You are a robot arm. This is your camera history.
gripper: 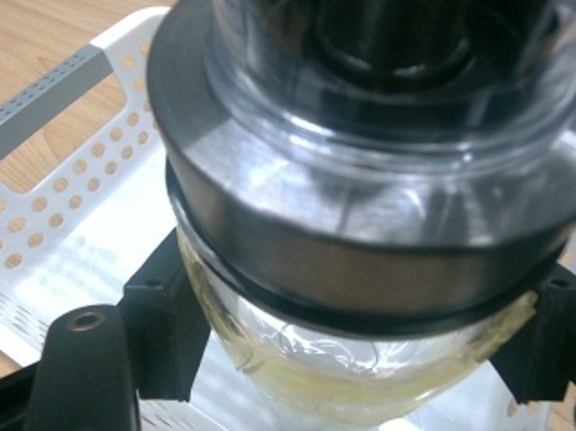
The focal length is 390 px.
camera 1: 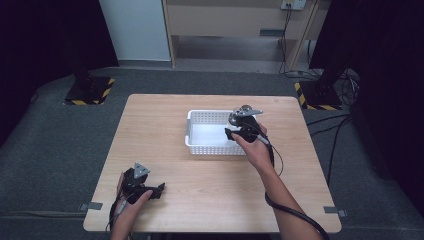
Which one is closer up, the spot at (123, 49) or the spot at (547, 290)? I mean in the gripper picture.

the spot at (547, 290)

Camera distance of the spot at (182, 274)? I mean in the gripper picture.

7.7 centimetres

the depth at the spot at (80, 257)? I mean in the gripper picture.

21.9 centimetres

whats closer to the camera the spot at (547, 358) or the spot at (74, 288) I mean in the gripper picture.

the spot at (547, 358)

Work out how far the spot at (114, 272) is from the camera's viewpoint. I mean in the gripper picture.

21.4 centimetres

